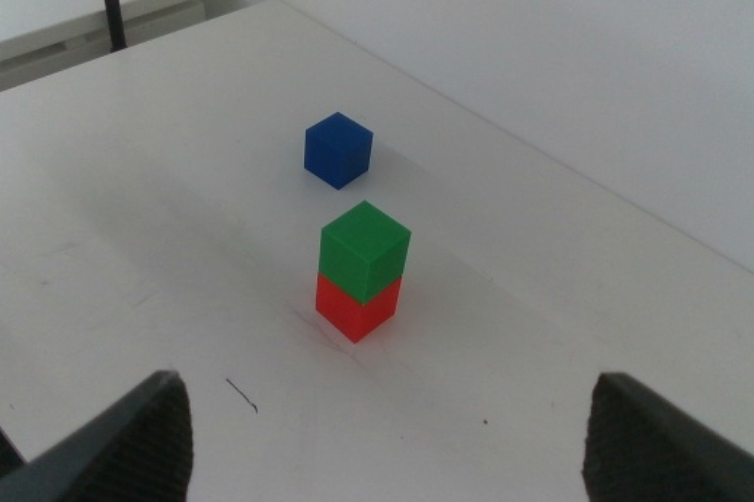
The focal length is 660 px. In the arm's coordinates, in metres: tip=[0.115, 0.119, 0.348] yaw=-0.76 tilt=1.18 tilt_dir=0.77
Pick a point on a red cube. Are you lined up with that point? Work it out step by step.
Red cube: pixel (357, 307)
Spot straight below the gripper: below the image
Gap right in the image ≈ 0.024 m
Gap up in the image ≈ 0.287 m
Image right, in the arm's axes = (cos(yaw), sin(yaw)) = (cos(-0.76), sin(-0.76)) = (0.725, -0.689)
Image up, in the arm's axes = (-sin(yaw), cos(yaw)) = (0.689, 0.725)
Move = gap right × image right + gap up × image up = 0.024 × (0.725, -0.689) + 0.287 × (0.689, 0.725) = (0.215, 0.192) m
New position = tip + move = (0.115, 0.119) + (0.215, 0.192) = (0.330, 0.311) m
Distance to move = √(0.215² + 0.192²) = 0.288 m
Lined up (within 0.02 m)? 0.288 ≥ 0.02, so no
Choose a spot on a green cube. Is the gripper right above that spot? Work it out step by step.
Green cube: pixel (366, 249)
Spot straight below the gripper: below the image
Gap right in the image ≈ 0.024 m
Gap up in the image ≈ 0.293 m
Image right, in the arm's axes = (cos(yaw), sin(yaw)) = (cos(-0.76), sin(-0.76)) = (0.725, -0.689)
Image up, in the arm's axes = (-sin(yaw), cos(yaw)) = (0.689, 0.725)
Move = gap right × image right + gap up × image up = 0.024 × (0.725, -0.689) + 0.293 × (0.689, 0.725) = (0.219, 0.196) m
New position = tip + move = (0.115, 0.119) + (0.219, 0.196) = (0.334, 0.315) m
Distance to move = √(0.219² + 0.196²) = 0.294 m
Lined up (within 0.02 m)? 0.294 ≥ 0.02, so no
